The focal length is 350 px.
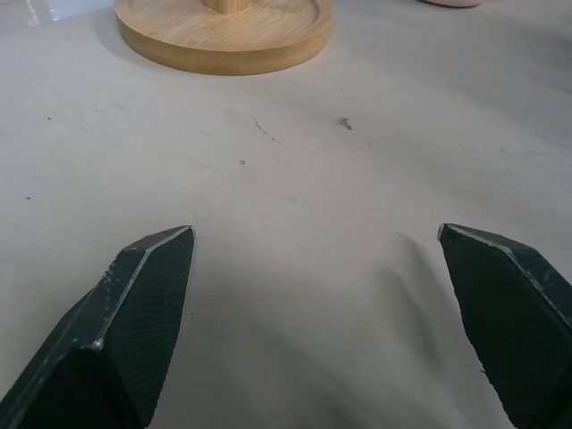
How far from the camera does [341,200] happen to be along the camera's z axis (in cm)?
12.9

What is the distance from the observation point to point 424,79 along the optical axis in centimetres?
19.6

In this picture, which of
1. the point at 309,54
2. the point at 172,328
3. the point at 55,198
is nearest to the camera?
the point at 172,328

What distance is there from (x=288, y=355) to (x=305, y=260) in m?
0.03

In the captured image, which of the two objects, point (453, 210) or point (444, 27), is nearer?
point (453, 210)

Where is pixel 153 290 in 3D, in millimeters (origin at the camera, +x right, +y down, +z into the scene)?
(-27, 16, 73)

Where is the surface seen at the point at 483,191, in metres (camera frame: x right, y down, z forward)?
(0.078, -0.009, 0.138)

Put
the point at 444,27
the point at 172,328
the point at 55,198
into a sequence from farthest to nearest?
the point at 444,27 → the point at 55,198 → the point at 172,328

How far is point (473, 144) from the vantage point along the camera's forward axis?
159 millimetres

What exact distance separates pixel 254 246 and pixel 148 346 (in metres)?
0.05

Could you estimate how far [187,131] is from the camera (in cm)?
14.8

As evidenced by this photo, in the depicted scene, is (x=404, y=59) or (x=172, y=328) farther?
(x=404, y=59)

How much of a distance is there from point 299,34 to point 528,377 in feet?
0.61

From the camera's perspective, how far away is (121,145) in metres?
0.14

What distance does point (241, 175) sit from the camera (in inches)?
5.27

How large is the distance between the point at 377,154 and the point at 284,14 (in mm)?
117

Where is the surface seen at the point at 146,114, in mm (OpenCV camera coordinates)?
(-61, -44, 154)

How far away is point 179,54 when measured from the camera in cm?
17.8

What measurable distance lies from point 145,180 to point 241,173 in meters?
0.04

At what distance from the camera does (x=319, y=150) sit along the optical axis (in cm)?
14.8

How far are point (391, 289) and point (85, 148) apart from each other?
12.3cm

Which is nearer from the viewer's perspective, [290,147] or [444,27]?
[290,147]

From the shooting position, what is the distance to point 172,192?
4.90 inches
